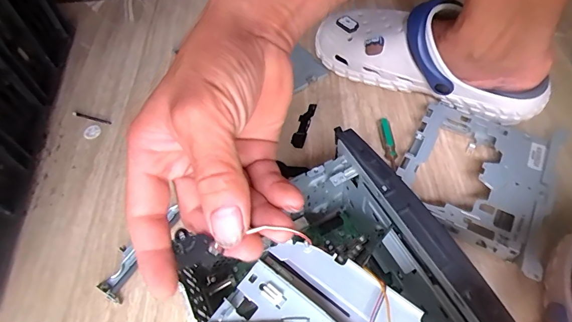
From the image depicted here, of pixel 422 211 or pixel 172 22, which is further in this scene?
pixel 172 22

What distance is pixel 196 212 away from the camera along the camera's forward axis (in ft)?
0.68

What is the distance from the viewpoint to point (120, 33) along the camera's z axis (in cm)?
60.0

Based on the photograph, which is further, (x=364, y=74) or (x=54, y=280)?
(x=364, y=74)

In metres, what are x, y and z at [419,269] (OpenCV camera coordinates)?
(0.097, 0.079, 0.270)

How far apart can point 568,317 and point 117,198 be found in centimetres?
43.5

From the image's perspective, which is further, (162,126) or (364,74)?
(364,74)

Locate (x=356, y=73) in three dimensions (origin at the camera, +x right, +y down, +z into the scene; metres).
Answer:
(0.091, -0.114, 0.483)

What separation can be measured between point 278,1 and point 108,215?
31.3cm

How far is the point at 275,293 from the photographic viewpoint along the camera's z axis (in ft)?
0.64

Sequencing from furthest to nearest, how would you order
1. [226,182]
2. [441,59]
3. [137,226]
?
1. [441,59]
2. [137,226]
3. [226,182]

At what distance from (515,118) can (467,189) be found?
0.10 metres

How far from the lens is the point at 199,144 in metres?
0.18

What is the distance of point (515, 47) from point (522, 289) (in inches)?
9.05

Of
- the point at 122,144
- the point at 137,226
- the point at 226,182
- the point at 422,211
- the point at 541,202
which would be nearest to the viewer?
the point at 226,182

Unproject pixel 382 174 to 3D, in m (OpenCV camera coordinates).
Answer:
(0.071, 0.010, 0.276)

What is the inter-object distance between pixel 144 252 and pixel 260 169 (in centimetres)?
7.8

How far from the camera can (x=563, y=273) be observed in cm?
30.5

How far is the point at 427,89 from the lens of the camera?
44.6 cm

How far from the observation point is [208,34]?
0.20 m

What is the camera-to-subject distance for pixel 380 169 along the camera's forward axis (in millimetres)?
278

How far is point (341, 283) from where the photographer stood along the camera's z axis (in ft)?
0.65

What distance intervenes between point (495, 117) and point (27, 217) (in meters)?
0.54
